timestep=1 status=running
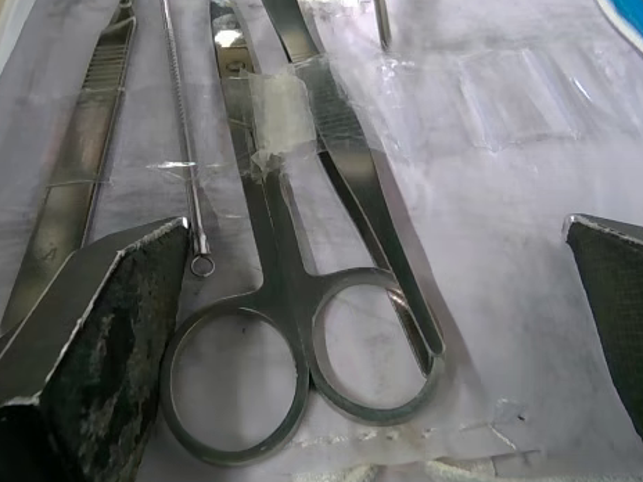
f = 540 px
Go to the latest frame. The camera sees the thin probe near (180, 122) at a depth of 11.8 centimeters.
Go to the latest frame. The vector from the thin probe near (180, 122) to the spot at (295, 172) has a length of 3.0 centimeters.
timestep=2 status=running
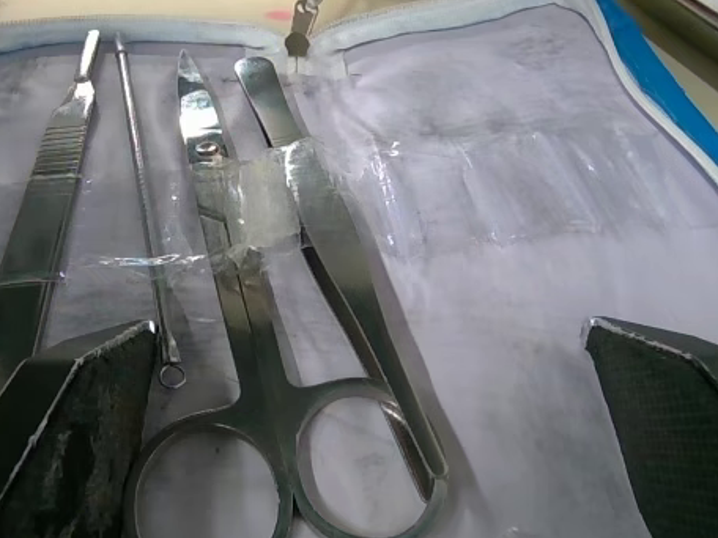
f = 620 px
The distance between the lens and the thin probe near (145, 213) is 12.1 centimeters.
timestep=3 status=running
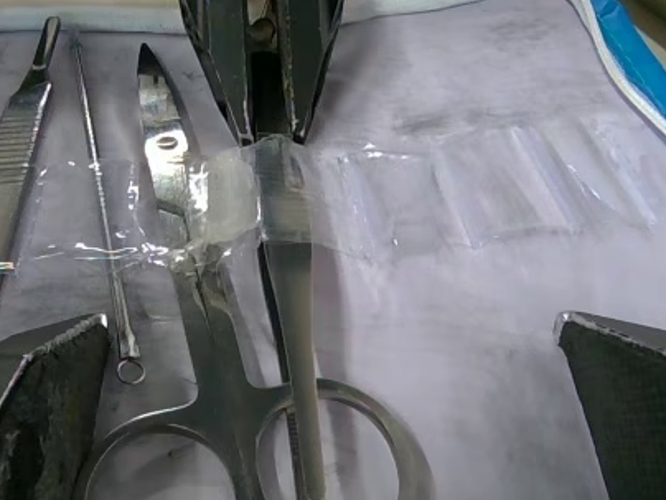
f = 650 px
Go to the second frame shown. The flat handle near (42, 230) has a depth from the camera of 11.2 centimeters.
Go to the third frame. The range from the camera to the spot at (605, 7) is 17.6 centimeters.
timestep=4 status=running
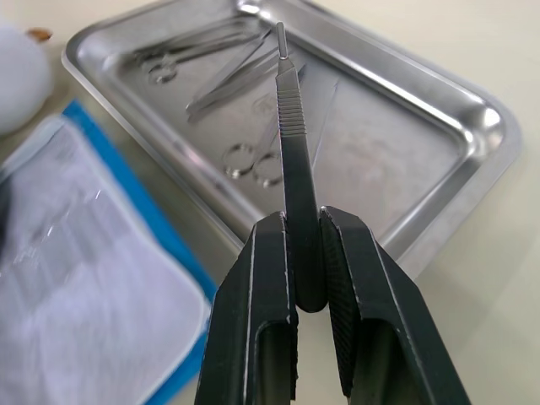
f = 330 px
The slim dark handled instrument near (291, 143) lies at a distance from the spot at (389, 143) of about 15.9 centimeters.
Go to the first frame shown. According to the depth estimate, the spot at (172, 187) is 10.9 centimeters from the camera.
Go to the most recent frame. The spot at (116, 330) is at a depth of 15.6 centimeters.
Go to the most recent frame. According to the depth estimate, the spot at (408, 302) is 6.1 centimeters from the camera.
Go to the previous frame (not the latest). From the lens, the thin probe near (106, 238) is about 11.3 centimeters away.
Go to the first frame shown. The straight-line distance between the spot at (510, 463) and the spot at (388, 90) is 8.0 centimeters.
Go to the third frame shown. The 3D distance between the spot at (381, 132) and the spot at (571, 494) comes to 7.8 centimeters.
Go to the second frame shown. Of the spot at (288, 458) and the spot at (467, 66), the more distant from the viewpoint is the spot at (467, 66).
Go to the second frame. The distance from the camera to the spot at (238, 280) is 11.0 centimeters.
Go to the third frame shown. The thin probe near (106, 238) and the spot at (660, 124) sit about 11.4 centimeters from each other.
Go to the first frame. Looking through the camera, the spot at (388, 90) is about 12.3 centimeters away.
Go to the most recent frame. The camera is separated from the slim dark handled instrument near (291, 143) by 11.2 centimeters.
